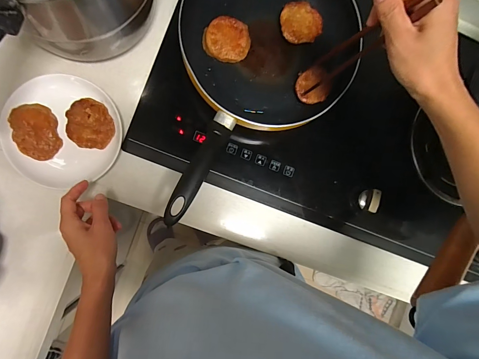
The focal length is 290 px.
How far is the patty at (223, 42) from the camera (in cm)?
47.2
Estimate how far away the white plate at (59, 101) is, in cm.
45.0
